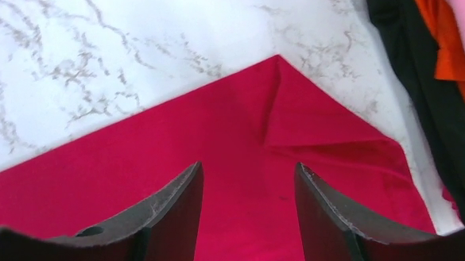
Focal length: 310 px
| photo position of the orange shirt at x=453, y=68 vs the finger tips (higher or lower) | higher |
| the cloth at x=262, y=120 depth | 20.5 cm |
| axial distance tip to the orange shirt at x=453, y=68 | 6.1 cm |
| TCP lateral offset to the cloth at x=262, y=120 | right by 1.0 cm |
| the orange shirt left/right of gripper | right |
